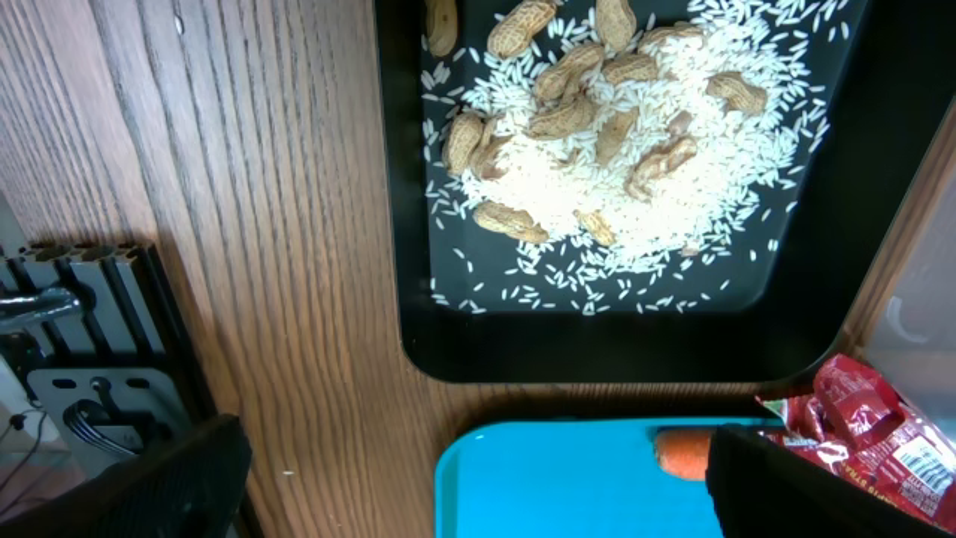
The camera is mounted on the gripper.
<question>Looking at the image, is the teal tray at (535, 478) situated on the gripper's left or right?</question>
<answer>right</answer>
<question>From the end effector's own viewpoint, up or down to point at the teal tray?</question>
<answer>down</answer>
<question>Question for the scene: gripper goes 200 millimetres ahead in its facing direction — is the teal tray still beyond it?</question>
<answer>no</answer>
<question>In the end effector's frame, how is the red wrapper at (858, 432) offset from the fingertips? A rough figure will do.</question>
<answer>right: 183 millimetres, down: 100 millimetres, forward: 103 millimetres</answer>
